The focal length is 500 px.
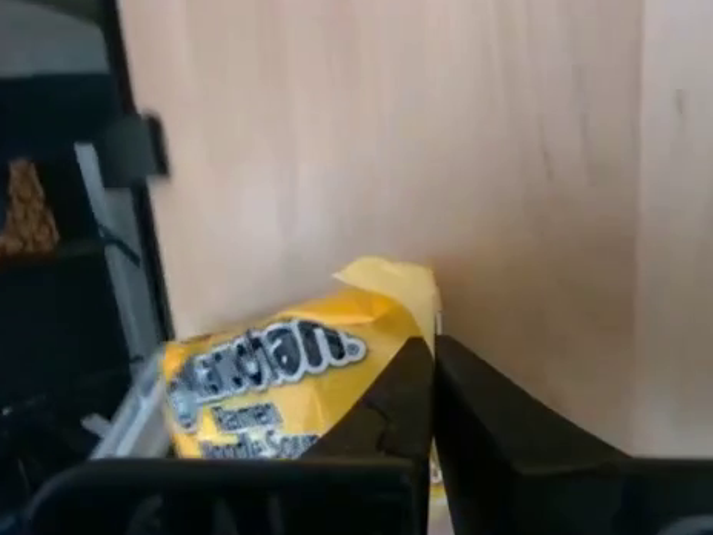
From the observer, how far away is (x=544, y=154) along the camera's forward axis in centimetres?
10.2

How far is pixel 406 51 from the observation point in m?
0.120

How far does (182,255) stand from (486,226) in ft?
0.489

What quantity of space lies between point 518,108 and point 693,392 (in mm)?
66

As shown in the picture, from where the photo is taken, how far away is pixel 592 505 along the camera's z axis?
3.9 centimetres

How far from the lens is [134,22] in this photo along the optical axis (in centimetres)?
20.7

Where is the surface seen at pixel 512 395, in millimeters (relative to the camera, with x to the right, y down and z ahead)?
(24, 19, 73)

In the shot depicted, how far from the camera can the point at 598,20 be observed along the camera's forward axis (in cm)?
9.0

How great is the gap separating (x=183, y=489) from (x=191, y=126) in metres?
0.180

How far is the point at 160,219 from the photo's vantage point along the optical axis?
0.740ft

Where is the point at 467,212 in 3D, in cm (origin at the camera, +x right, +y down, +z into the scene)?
(2.7, -1.3, 11.7)

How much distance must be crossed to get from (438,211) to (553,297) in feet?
0.113

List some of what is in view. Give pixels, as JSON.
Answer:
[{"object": "black frame rail", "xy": [135, 299]}]

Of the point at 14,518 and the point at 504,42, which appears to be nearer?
the point at 504,42

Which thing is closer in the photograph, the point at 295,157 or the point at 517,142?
the point at 517,142

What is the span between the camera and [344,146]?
140 mm

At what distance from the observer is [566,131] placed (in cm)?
9.8

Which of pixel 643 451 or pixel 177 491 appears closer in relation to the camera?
pixel 177 491
